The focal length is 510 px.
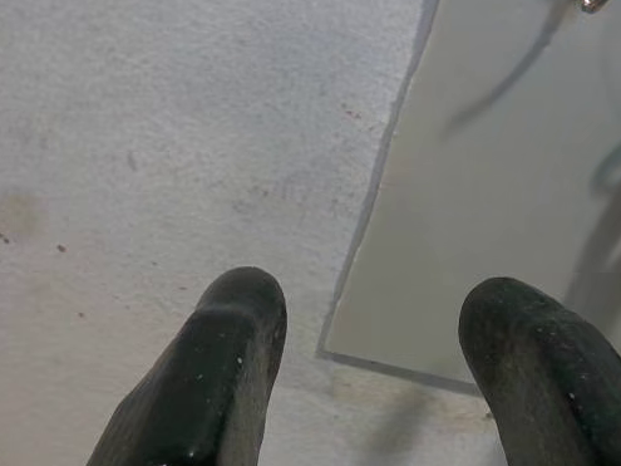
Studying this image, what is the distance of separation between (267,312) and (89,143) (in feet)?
0.521

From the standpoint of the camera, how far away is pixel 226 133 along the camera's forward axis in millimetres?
208

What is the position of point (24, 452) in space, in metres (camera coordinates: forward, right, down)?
(0.280, -0.156, 0.120)

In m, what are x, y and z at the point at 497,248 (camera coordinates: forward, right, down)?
(0.215, 0.081, 0.007)

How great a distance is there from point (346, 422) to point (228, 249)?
0.364 feet

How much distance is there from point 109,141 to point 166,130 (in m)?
0.024

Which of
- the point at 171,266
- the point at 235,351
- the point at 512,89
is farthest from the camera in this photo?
the point at 171,266

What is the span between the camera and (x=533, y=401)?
71 mm

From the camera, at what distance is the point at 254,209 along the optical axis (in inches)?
8.65

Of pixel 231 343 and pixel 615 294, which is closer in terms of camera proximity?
pixel 231 343

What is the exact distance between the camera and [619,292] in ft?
0.715

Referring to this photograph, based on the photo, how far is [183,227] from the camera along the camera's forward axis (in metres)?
0.225

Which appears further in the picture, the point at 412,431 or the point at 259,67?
the point at 412,431

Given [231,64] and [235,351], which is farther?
[231,64]

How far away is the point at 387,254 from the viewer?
0.726 ft

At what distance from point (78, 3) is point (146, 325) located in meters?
0.139

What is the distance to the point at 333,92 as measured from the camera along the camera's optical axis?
20.0 centimetres

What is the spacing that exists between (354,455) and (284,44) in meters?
0.206

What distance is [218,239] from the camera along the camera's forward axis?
226 millimetres

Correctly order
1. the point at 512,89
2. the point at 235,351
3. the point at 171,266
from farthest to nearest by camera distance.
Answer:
the point at 171,266 → the point at 512,89 → the point at 235,351

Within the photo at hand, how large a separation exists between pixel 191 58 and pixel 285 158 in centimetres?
5.2

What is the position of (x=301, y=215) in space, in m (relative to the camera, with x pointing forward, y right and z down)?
(0.219, -0.004, -0.007)

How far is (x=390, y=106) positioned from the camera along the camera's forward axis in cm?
20.0
